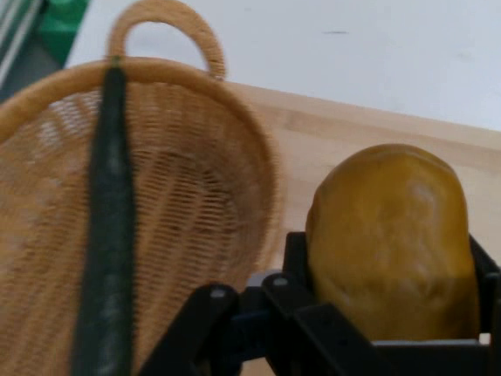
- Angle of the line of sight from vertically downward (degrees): 31
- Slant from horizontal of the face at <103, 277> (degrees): 7
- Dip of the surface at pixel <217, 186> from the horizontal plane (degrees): 6
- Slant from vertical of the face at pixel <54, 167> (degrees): 52
